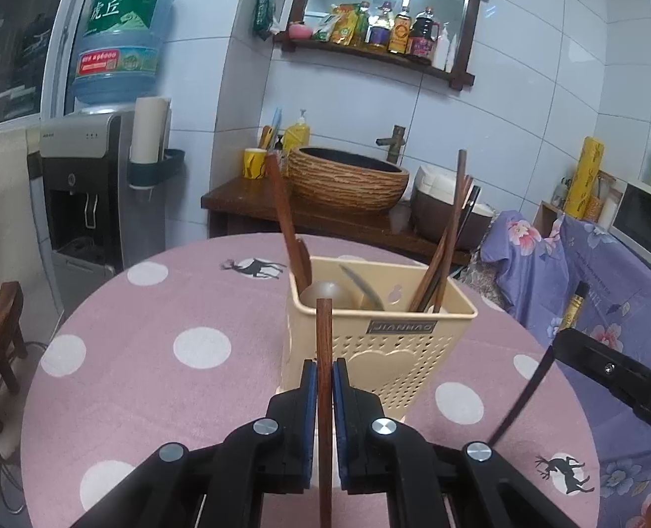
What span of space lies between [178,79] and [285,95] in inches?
18.58

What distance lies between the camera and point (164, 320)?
0.352 metres

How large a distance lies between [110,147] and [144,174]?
11.9 centimetres

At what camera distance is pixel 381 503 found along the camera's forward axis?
0.201m

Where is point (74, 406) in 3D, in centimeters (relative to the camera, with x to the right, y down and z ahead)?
(-25.6, 13.7, 20.4)

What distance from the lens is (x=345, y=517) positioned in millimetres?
185

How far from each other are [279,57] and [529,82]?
1.043m

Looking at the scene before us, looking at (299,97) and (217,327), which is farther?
(299,97)

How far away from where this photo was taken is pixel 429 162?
1144 millimetres

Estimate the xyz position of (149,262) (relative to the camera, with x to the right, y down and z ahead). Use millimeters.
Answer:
(-300, -8, 461)

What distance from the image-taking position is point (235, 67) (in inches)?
30.27

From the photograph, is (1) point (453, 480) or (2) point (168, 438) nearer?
(1) point (453, 480)

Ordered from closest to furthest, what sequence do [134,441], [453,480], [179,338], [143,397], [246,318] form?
[453,480] → [134,441] → [143,397] → [179,338] → [246,318]

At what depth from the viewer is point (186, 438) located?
22.2 centimetres

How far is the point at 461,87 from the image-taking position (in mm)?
954

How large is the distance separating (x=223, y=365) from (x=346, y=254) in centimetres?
37.8

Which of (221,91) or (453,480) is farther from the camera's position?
(221,91)

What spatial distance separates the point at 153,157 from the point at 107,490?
70.0 cm

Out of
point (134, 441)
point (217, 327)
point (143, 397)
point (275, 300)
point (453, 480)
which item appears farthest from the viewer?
point (275, 300)

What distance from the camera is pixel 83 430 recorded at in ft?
0.615

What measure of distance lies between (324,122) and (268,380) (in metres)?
1.065

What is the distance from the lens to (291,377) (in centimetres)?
22.0

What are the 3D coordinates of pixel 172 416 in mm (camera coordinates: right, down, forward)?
(-147, 143, 238)
